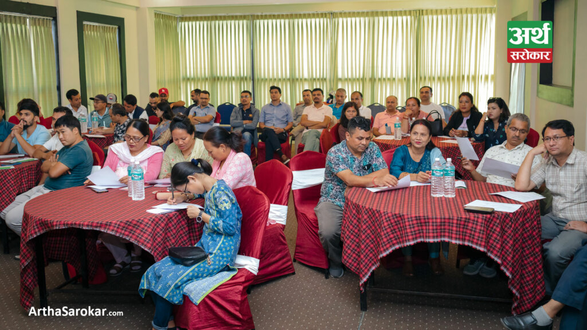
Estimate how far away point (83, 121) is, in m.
7.363
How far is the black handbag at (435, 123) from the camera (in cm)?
579.7
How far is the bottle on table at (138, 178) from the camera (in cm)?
345.1
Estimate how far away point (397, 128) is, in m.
6.332
